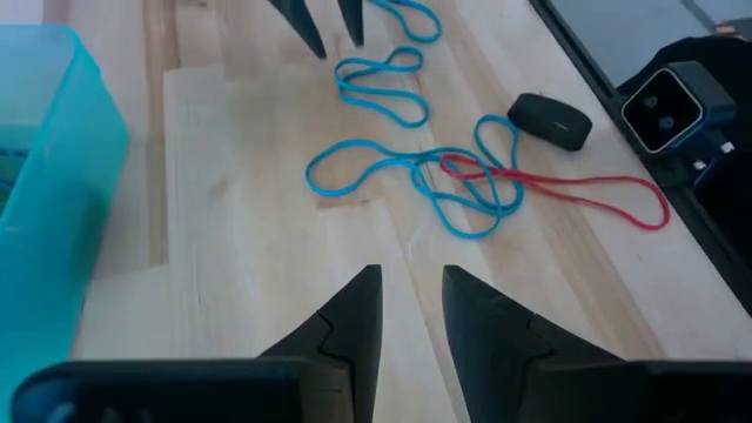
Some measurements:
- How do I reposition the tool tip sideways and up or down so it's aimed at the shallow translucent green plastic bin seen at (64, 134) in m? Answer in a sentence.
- Along its own axes, the gripper should go toward the shallow translucent green plastic bin by 0.165 m to the left and 0.030 m up.
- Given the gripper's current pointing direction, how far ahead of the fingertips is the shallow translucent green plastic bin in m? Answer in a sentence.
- Along the tool axis, the shallow translucent green plastic bin sits beyond the tool tip by 0.089 m.
